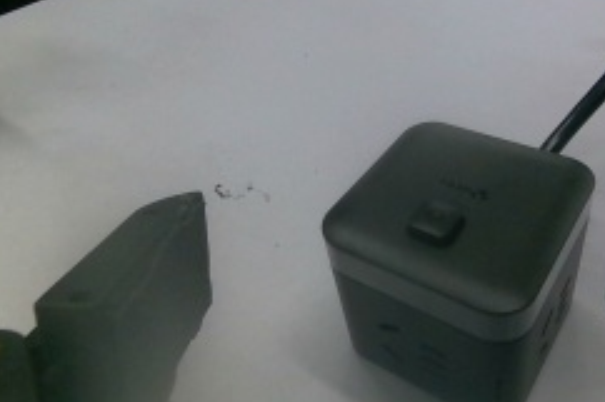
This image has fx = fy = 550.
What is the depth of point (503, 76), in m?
0.296
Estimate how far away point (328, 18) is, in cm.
37.9
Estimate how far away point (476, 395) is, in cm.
14.9
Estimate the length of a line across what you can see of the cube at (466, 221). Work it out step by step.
Physical size ~ 7.8 cm
Endpoints: (396, 372), (505, 139)
Size in pixels = sqrt((505 - 396)**2 + (372 - 139)**2) = 257 px
